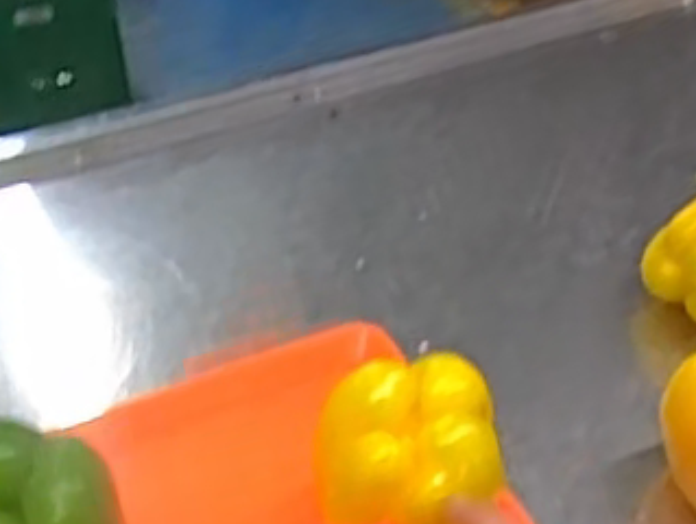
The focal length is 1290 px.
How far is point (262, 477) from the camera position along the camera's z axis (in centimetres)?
57.6

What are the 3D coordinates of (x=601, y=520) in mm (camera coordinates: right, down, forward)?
(141, 144, 705)

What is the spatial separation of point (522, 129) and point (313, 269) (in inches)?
8.30

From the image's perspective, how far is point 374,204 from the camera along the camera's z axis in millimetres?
919

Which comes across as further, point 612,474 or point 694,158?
point 694,158

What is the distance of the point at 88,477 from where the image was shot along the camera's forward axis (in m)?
0.459

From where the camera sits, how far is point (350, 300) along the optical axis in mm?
847

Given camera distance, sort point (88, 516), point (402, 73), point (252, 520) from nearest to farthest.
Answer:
point (88, 516) < point (252, 520) < point (402, 73)

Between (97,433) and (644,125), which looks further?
(644,125)

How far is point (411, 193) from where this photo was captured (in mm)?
926

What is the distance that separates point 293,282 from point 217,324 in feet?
0.201

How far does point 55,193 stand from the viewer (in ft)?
3.048

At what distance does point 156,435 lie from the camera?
589 mm

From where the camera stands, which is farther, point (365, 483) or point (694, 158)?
point (694, 158)

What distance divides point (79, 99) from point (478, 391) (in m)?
1.734

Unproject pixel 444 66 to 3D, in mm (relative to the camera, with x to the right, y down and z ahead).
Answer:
(78, -157, 1053)

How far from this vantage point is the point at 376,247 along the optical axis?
88.4cm

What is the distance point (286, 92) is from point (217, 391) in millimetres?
469

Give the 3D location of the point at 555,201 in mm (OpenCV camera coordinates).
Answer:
(145, -42, 905)

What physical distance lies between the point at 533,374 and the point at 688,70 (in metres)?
0.350

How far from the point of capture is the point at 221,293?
0.856 metres

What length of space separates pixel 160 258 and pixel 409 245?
0.556ft

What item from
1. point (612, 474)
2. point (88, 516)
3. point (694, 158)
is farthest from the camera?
point (694, 158)
